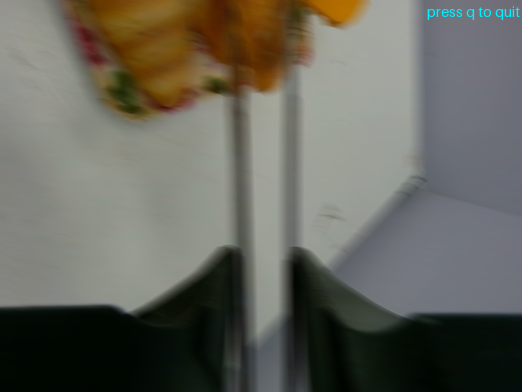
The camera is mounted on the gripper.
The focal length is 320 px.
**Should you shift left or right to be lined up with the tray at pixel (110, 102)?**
Left

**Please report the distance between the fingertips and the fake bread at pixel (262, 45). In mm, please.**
About 96 mm

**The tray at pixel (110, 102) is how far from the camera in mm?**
About 219 mm

